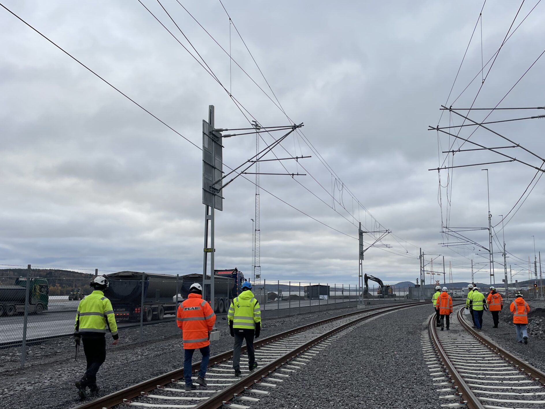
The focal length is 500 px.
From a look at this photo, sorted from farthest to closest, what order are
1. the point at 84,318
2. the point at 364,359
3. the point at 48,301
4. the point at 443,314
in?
the point at 443,314 > the point at 48,301 > the point at 364,359 > the point at 84,318

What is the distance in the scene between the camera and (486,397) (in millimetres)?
8105

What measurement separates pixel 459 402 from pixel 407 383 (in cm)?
170

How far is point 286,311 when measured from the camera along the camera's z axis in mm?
36019

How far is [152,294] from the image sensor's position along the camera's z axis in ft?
89.4

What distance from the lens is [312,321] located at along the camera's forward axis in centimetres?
2704

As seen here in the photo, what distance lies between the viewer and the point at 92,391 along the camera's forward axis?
8514mm

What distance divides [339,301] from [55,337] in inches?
1765

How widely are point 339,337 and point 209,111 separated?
9678 millimetres

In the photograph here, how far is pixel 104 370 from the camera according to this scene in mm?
11447

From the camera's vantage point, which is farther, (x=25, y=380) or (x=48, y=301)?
(x=48, y=301)

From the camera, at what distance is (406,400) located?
793cm

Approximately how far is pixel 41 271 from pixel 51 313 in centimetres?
167

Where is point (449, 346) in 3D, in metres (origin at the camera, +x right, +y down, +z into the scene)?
(5.58, 4.48, 15.36)

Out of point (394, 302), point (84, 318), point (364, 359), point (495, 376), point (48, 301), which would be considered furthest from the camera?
point (394, 302)

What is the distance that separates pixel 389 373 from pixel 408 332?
1050cm

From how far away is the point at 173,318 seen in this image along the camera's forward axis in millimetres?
28330

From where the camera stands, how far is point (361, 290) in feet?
151

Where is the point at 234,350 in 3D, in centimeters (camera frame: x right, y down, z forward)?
(-75, 288, 985)

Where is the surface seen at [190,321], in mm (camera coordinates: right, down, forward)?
(-1468, 2112, 9010)

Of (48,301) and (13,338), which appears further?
(48,301)

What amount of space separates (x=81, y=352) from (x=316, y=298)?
32317 millimetres

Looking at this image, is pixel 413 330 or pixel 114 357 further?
pixel 413 330
